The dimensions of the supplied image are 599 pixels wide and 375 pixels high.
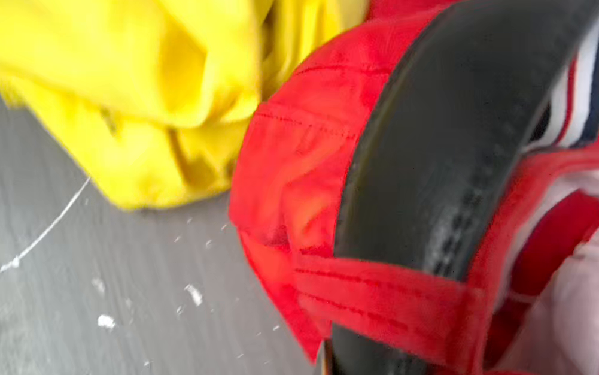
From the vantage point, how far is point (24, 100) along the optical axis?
275mm

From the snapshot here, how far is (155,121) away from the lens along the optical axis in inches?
9.51

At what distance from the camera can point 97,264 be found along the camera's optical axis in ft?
0.99

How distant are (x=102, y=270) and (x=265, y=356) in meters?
0.13

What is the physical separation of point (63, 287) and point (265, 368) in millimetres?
151

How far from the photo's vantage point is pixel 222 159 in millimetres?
279

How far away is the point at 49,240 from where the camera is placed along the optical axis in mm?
300

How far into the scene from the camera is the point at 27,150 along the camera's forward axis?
0.32m

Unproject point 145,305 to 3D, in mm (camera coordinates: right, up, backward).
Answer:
(-111, -82, -297)

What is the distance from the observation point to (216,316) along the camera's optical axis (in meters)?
0.30

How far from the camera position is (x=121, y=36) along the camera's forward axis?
22.6 centimetres

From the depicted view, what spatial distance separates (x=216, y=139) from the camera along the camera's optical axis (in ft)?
0.89

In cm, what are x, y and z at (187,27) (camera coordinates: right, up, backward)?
(-5.7, 7.6, -23.0)

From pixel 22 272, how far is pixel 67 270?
27mm

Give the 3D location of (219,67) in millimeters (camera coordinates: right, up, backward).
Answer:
(-42, 58, -233)

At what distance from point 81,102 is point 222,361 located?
183 mm

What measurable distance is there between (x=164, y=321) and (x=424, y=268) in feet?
0.89
